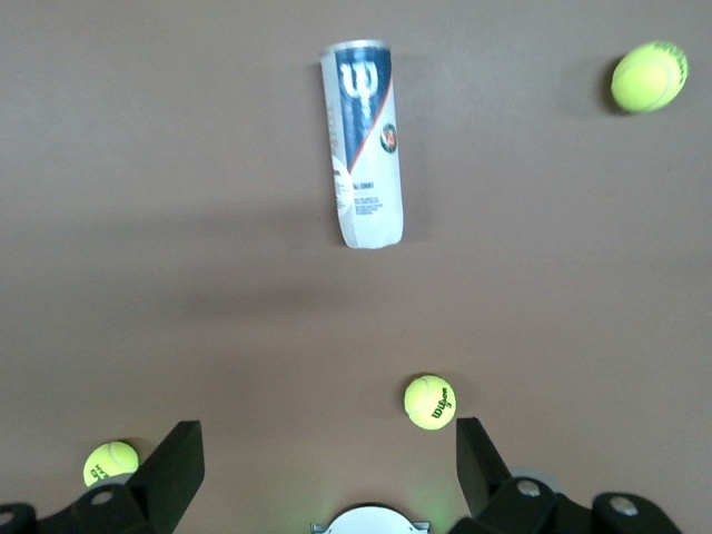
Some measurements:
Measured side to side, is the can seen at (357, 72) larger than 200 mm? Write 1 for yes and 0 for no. 0
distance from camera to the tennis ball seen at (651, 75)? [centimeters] 43.7 cm
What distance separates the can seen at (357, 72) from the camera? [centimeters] 42.6 cm
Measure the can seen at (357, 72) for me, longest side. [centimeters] 20.9 cm
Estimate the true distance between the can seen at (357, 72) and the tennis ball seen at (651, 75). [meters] 0.301 m
